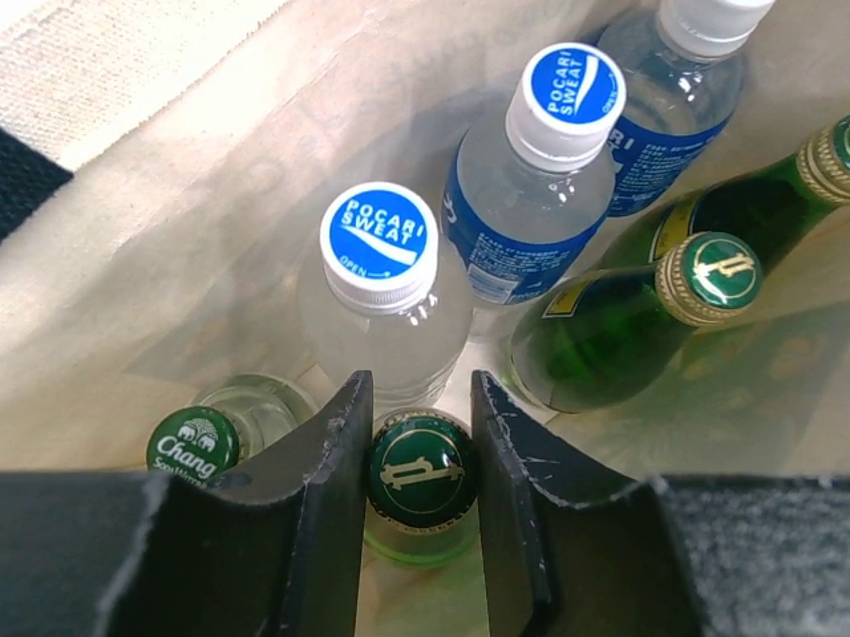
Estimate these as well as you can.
Counting only the direction the gripper points, the green bottle located at x=608, y=328 is ahead of the jaw tips by 5 cm.
The jaws are nearer to one of the green-capped bottle located at x=234, y=418 and the green cap located at x=423, y=463, namely the green cap.
From the fingertips, the distance to the white-and-blue cap located at x=379, y=238 comes to 5 cm.
